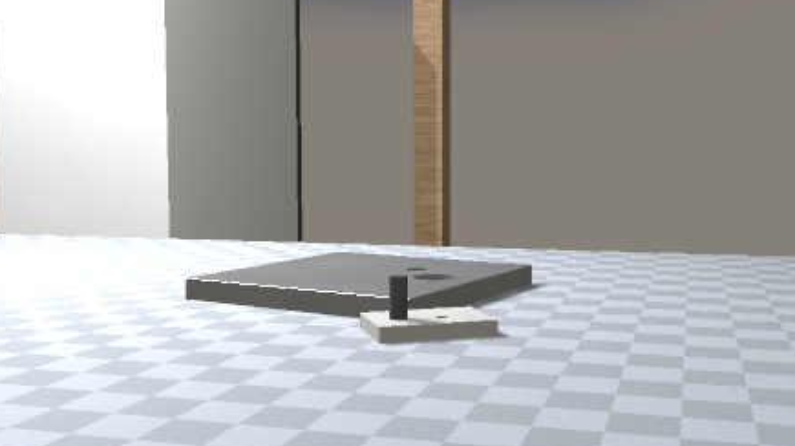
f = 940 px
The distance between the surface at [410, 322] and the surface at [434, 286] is 11.2 centimeters.
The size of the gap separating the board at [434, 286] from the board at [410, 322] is 0.5 centimeters.
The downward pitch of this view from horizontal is 5°.
